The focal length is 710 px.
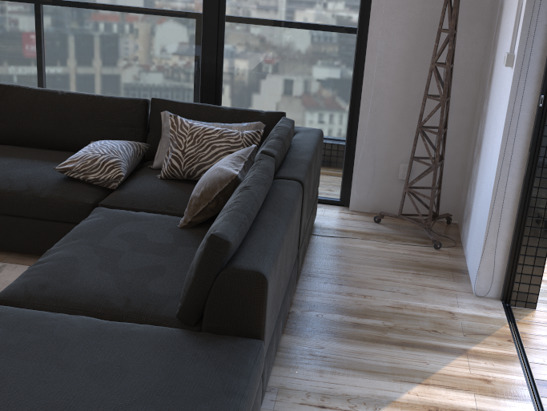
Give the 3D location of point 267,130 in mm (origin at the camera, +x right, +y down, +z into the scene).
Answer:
(-35, -418, 3931)

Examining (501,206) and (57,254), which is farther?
(501,206)

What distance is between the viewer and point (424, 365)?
2928 millimetres

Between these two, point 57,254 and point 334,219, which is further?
point 334,219

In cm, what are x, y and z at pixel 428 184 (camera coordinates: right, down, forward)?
(97, -13, 441)

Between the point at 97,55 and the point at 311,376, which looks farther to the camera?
the point at 97,55

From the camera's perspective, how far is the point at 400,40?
4131 millimetres

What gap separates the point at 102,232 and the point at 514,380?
71.2 inches

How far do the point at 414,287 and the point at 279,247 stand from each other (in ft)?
4.05

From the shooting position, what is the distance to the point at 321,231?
4195 mm

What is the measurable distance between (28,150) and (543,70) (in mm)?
2782

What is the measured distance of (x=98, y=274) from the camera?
2689 millimetres

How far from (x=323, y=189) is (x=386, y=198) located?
41cm

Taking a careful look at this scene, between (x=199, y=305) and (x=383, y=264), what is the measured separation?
1.63m

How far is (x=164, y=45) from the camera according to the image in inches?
175

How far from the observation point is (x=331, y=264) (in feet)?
12.4

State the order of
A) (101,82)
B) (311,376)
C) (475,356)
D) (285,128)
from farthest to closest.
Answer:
1. (101,82)
2. (285,128)
3. (475,356)
4. (311,376)

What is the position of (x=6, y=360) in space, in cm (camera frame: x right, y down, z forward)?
(-79, 46, 215)

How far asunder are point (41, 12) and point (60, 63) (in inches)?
13.2

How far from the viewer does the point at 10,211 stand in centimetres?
353

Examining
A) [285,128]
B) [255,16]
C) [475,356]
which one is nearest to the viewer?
[475,356]

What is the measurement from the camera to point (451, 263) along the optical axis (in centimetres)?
388

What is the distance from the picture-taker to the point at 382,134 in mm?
4344
